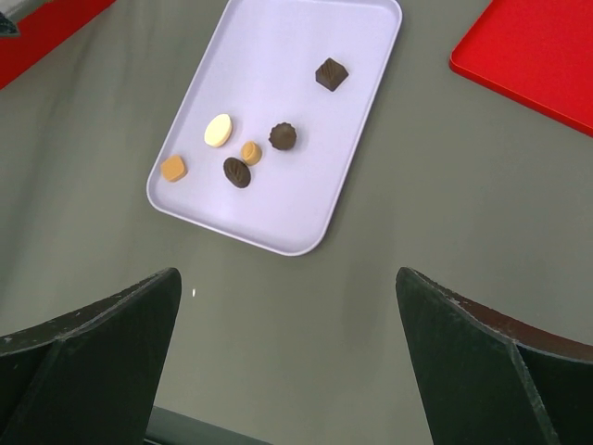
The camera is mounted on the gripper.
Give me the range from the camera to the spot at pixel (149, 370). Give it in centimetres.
Roughly 11.6 centimetres.
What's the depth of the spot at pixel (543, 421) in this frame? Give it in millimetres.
Roughly 63 millimetres.
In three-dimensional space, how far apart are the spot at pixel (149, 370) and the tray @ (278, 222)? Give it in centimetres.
Roughly 26.6 centimetres.
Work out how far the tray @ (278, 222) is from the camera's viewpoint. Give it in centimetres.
Roughly 37.6 centimetres.
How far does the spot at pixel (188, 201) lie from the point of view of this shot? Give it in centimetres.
Roughly 41.1 centimetres.
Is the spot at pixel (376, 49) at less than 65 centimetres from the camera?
Yep.
